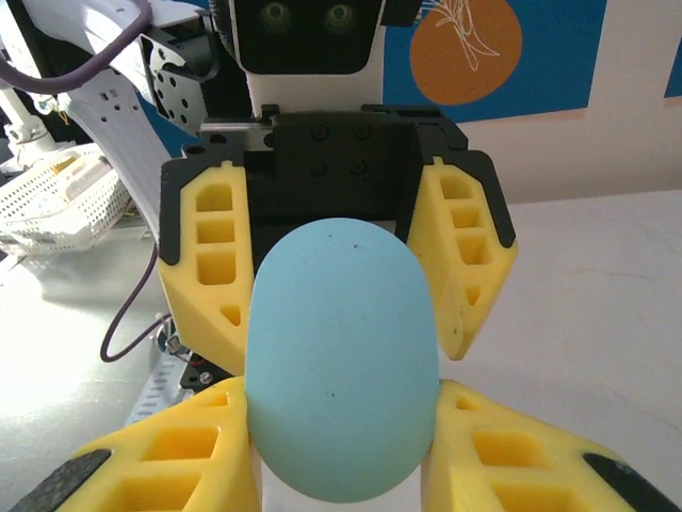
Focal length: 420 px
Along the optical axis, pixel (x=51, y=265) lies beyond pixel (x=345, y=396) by 706 mm.
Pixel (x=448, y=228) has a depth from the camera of 130 mm.
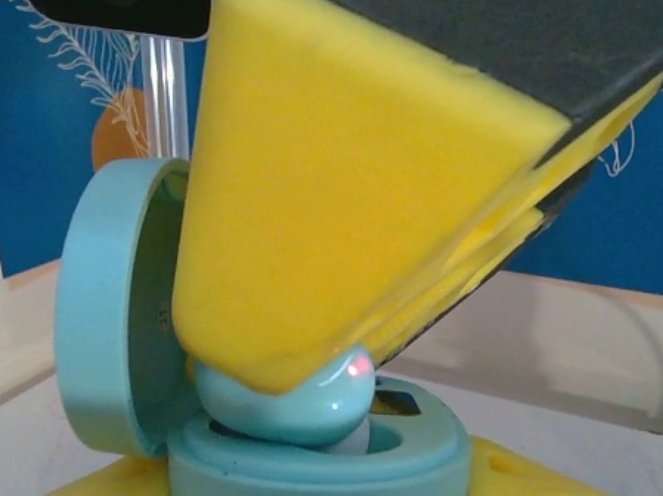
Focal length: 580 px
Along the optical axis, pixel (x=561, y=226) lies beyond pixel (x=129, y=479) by 574 mm.
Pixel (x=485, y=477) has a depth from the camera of 81 mm.
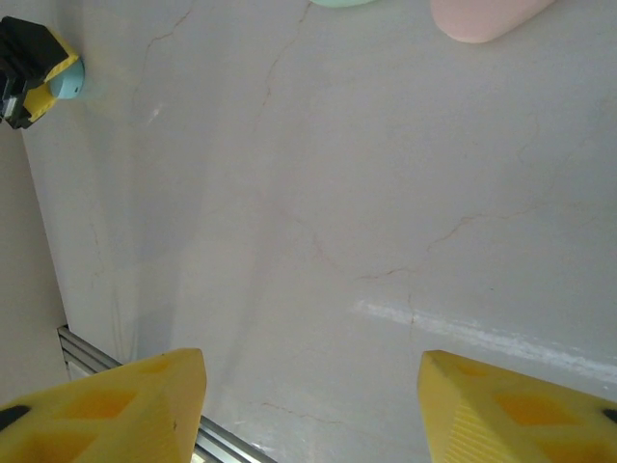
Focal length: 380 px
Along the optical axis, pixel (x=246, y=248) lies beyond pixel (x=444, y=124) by 126 mm.
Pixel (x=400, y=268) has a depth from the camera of 243 mm.
